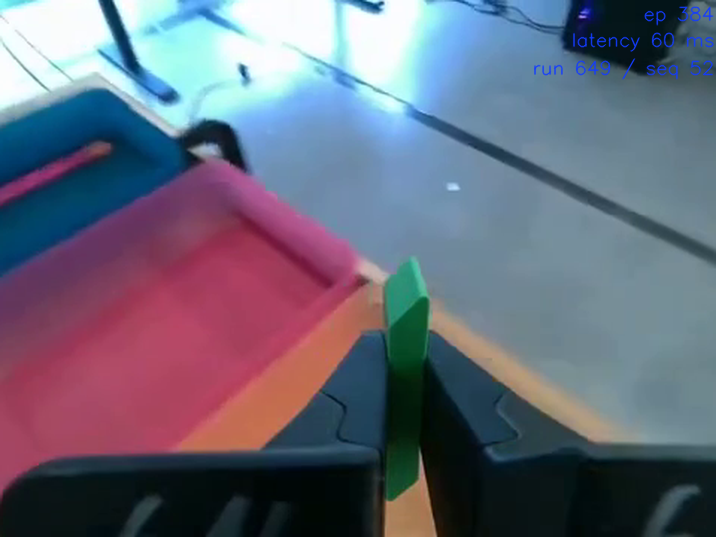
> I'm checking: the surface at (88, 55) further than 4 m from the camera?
No.
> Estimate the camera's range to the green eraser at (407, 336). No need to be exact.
Approximately 0.1 m.
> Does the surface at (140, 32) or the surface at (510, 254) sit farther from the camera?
The surface at (140, 32).
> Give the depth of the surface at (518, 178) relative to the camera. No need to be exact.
Approximately 1.9 m.
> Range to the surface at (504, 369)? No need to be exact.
Approximately 0.3 m.
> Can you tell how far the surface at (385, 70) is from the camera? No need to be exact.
Approximately 2.5 m.
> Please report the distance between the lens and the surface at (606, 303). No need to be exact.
Approximately 1.5 m.
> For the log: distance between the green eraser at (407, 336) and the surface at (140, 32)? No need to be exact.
Approximately 3.3 m.
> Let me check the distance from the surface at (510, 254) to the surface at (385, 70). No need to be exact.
Approximately 1.3 m.
